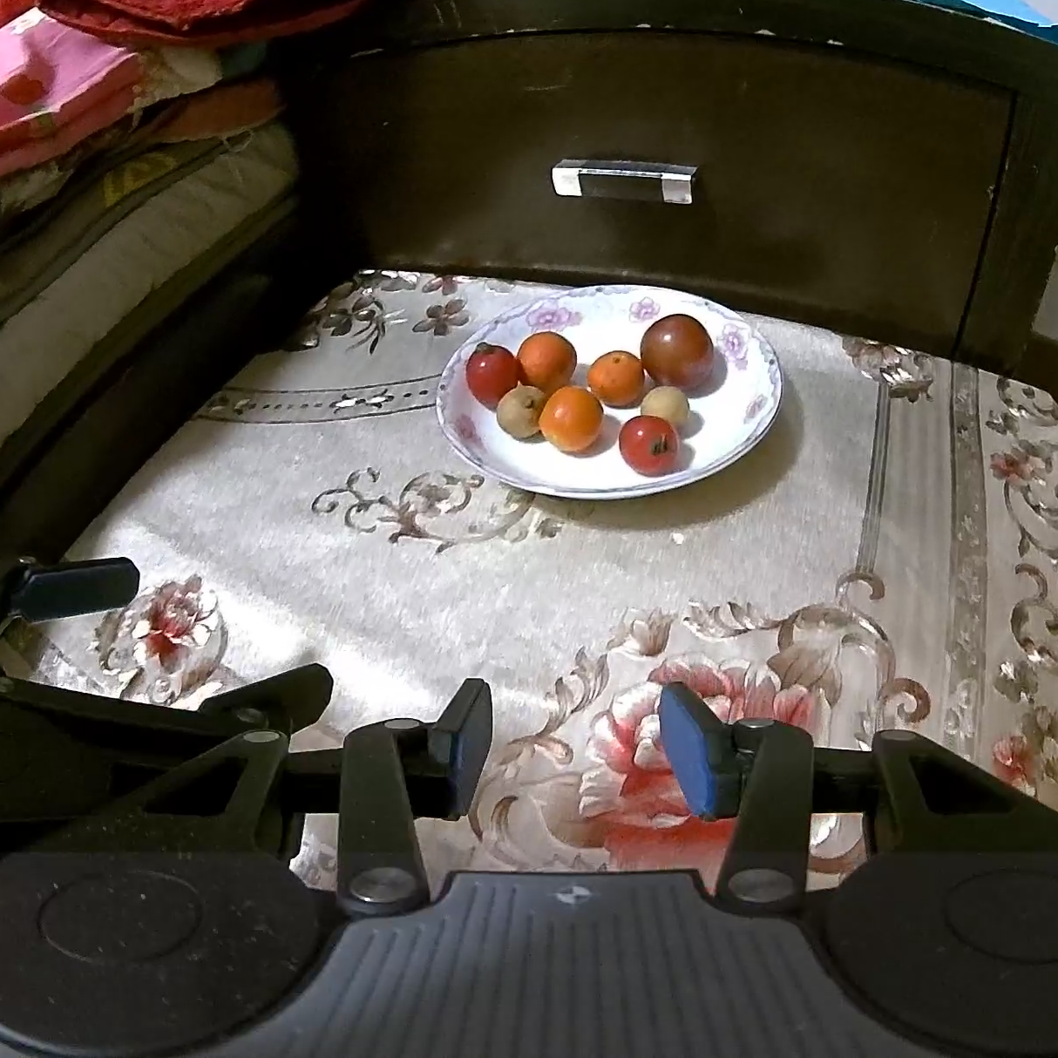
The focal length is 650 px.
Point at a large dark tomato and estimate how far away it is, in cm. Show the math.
Location: (677, 351)
Opposite edges: (640, 352), (714, 352)
Size in the image = 714 - 640 = 74 px
Real size ≈ 4.0 cm
Distance = focal length · real size / size in the image = 650 · 4.0 / 74 = 35.1 cm
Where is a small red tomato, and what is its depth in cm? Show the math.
Location: (648, 442)
Opposite edges: (619, 445), (677, 445)
Size in the image = 677 - 619 = 58 px
Real size ≈ 2.8 cm
Distance = focal length · real size / size in the image = 650 · 2.8 / 58 = 31.4 cm
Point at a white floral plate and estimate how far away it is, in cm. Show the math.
Location: (735, 406)
Opposite edges: (437, 393), (780, 393)
Size in the image = 780 - 437 = 343 px
Real size ≈ 17.9 cm
Distance = focal length · real size / size in the image = 650 · 17.9 / 343 = 33.9 cm
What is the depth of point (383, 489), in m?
0.34
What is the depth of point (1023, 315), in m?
0.32
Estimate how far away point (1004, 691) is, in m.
0.22
